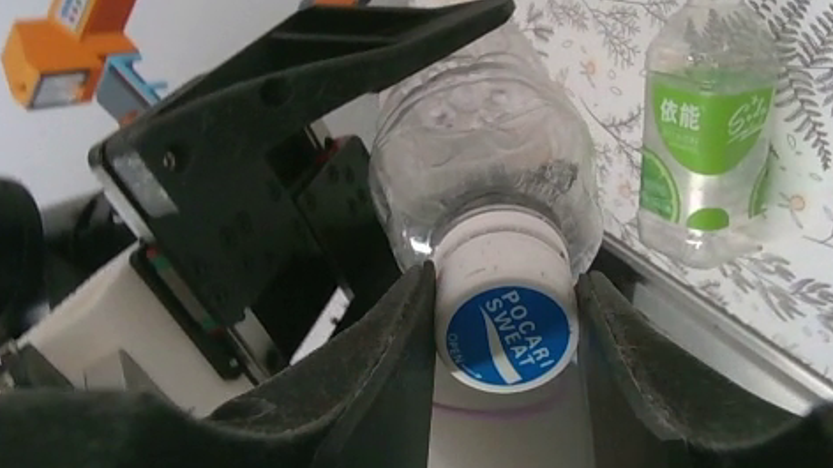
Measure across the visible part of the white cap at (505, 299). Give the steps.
Physical span ≈ 3.8 cm
Endpoints: (504, 209), (508, 392)
Span in pixels = √((508 − 504)² + (392 − 209)²) = 183 px
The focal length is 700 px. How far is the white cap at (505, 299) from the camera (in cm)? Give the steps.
Distance = focal length × physical span / span in pixels = 700 × 3.8 / 183 = 14.5 cm
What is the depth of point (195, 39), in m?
0.651
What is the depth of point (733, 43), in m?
0.372
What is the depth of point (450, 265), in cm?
14.3
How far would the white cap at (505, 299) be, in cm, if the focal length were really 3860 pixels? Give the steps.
Distance = focal length × physical span / span in pixels = 3860 × 3.8 / 183 = 80.2 cm
